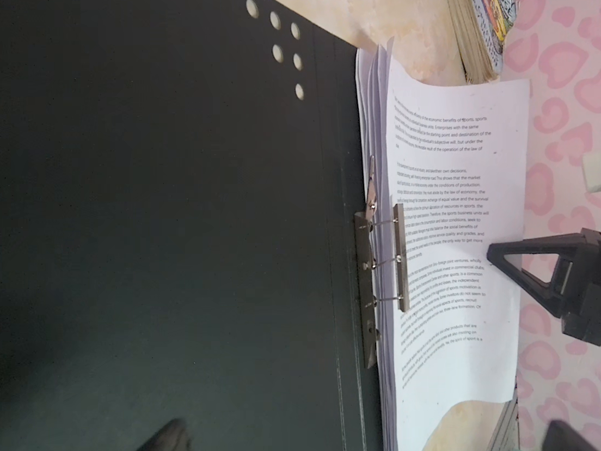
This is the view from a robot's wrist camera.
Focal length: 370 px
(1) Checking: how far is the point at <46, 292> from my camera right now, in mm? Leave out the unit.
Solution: 120
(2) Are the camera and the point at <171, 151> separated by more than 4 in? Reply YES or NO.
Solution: YES.
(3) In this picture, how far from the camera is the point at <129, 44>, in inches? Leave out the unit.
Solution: 5.5
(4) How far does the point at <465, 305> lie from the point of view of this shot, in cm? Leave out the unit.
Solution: 34.9
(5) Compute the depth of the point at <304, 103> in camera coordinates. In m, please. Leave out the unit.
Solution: 0.204
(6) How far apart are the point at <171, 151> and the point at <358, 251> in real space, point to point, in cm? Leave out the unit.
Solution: 13.1
